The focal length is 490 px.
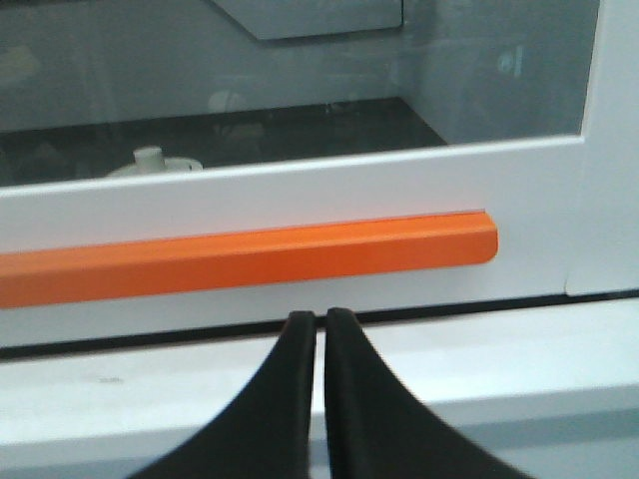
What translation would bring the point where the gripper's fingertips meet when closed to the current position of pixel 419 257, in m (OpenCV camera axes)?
(0.055, -0.011, 0.148)

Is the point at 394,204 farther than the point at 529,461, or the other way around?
the point at 529,461

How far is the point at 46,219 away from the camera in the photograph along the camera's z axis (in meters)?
0.272

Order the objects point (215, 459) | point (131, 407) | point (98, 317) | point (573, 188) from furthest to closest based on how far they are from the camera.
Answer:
point (98, 317) > point (573, 188) > point (131, 407) > point (215, 459)

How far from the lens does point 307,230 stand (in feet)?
0.919

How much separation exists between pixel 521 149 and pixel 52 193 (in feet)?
0.827

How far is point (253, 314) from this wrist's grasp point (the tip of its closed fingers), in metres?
0.193

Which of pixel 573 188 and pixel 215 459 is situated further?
pixel 573 188

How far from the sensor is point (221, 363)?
0.928 ft

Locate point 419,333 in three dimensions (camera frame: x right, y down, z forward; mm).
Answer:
(62, 68, 303)

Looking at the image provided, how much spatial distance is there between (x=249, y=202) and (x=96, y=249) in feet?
0.293

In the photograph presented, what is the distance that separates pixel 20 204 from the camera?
0.268 m

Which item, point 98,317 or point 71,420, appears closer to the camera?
point 71,420

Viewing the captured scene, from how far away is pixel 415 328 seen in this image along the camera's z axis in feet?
1.007

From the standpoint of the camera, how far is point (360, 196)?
276 millimetres

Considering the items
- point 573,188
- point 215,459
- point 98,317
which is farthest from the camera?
point 98,317

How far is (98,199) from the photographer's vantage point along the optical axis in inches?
10.58

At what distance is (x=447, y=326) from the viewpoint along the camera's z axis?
30.6cm

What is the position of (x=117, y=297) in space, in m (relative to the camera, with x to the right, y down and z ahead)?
(-0.110, 0.041, 0.271)

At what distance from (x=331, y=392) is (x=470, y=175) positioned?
0.654ft

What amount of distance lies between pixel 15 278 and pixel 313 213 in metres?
0.162

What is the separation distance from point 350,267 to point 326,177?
5.1cm

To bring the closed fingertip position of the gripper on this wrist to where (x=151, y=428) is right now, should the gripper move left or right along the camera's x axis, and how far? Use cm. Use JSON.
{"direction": "left", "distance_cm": 7.9}

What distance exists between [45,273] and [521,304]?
0.282 m

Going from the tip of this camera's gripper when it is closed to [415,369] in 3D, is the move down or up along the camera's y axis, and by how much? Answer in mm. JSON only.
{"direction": "down", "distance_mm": 53}

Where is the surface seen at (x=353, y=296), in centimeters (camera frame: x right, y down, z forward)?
(2.2, 4.5, 30.4)

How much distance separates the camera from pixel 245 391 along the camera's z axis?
3.11 inches
